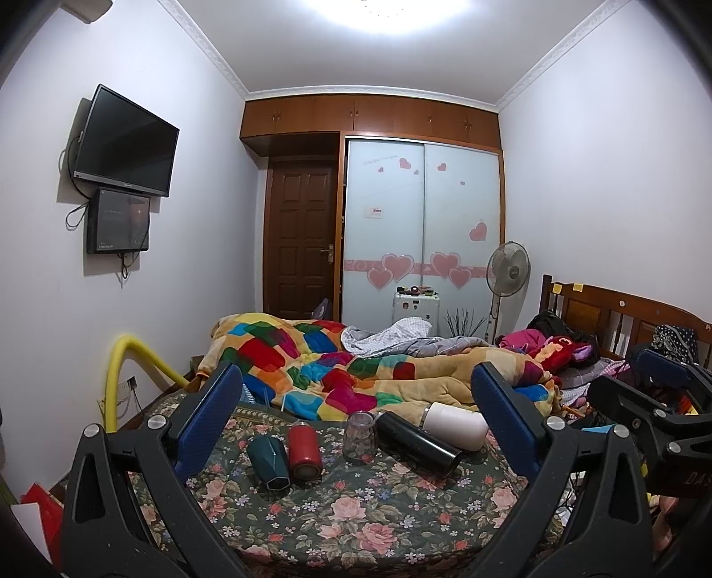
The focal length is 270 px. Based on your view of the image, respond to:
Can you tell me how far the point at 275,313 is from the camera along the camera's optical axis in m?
3.12

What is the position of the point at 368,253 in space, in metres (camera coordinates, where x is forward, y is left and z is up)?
(2.409, -0.107, 0.295)

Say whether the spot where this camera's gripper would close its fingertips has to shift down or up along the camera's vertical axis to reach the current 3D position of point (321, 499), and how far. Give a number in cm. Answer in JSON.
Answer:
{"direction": "down", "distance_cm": 32.5}

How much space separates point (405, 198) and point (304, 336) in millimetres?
1645

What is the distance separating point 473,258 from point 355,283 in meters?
1.12

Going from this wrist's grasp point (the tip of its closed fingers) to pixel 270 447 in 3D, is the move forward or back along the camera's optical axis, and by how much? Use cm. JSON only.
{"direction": "forward", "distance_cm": 27.7}

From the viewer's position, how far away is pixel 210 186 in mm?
1897

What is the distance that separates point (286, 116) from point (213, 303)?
1.87 m

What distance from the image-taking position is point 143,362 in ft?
3.83

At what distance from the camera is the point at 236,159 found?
90.05 inches

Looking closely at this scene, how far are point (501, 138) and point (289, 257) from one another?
264.1 cm

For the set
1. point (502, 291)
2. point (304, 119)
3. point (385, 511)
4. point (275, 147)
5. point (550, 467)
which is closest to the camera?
point (550, 467)

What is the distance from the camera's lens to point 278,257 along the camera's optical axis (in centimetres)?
303.5

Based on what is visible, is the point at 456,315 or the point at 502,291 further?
the point at 456,315

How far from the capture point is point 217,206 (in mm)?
2072

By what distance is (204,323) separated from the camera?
195.2 cm

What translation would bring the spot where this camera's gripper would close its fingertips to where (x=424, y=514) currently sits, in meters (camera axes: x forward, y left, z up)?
(0.189, -0.110, -0.336)

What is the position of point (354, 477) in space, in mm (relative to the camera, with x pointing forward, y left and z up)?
(415, 4, -349)

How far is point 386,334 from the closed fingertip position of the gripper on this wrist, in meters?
1.24

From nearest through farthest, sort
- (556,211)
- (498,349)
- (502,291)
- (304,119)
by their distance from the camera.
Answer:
(498,349) < (556,211) < (502,291) < (304,119)

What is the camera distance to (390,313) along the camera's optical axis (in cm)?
244.2

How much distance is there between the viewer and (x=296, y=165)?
291.2cm

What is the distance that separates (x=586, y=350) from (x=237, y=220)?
293.2 cm

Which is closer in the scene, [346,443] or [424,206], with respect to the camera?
[346,443]

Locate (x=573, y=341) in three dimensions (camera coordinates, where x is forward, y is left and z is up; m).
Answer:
(1.002, -1.053, -0.263)

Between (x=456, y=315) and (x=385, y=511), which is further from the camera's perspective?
(x=456, y=315)

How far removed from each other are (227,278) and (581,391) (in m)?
2.77
